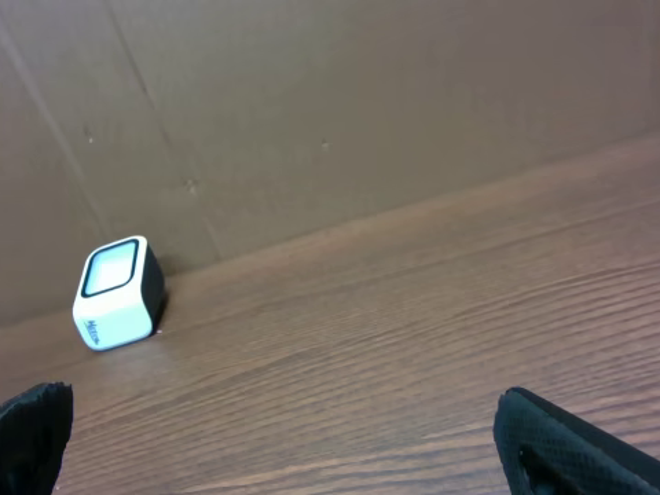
Query: How much farther away does the spot at (106,402) sit than the spot at (424,377)?
[A] 126 millimeters
[B] 76 millimeters
Result: B
Query: Using depth, how far is the spot at (0,102) from the spot at (150,153)?
[A] 355 millimeters
[B] 200 millimeters
Result: B
Query: distance camera the spot at (451,21)
[A] 535 millimeters
[B] 208 millimeters
[C] 334 millimeters
[D] 130 millimeters
Result: A
Query: From the camera's point of view, which is nearer: the spot at (150,153) or the spot at (156,377)?
[A] the spot at (156,377)
[B] the spot at (150,153)
Result: A
Query: How far do you reckon the spot at (253,112) is from the spot at (106,402)?
[A] 376 millimeters
[B] 219 millimeters
Result: A
